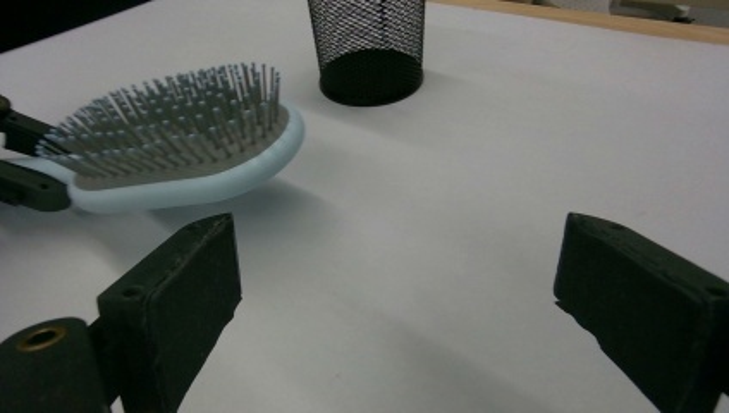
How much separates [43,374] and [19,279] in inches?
7.39

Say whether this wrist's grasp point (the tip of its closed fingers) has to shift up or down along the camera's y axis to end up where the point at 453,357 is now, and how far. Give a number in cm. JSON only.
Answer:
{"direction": "down", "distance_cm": 5.1}

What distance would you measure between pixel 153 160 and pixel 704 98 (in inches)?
12.92

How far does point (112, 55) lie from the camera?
379 millimetres

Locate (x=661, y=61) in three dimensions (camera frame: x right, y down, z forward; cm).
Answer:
(22.6, -11.0, 28.2)

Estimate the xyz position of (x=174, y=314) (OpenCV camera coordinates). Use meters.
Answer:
(-0.034, 0.019, 0.066)

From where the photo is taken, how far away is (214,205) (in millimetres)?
212

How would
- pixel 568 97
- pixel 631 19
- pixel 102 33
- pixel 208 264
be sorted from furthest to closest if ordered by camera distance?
1. pixel 102 33
2. pixel 631 19
3. pixel 568 97
4. pixel 208 264

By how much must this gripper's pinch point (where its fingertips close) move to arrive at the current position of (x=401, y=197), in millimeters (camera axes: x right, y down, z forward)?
(12, -11, 92)

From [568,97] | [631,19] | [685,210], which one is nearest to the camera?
[685,210]

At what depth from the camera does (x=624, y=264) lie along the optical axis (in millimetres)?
74

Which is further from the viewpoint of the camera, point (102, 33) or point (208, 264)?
point (102, 33)

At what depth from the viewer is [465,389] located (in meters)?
0.133

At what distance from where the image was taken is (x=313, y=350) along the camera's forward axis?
148 millimetres

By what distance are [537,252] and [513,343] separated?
0.048 metres

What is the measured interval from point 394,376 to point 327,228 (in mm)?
81

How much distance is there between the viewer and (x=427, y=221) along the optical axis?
0.191 meters

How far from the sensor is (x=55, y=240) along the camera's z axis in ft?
0.664

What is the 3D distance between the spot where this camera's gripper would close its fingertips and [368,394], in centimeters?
6.6

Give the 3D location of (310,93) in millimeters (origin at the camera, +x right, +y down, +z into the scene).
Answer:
(-41, -87, 290)

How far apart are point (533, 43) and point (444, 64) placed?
3.31 inches

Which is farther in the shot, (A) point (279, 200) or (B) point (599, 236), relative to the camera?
(A) point (279, 200)

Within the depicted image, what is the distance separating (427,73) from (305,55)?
0.382 feet

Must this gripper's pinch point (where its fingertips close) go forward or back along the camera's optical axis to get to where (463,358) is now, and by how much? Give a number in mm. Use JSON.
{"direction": "forward", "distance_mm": 29}

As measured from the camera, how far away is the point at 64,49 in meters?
0.403

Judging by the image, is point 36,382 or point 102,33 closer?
point 36,382

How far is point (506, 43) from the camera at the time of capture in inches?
12.77
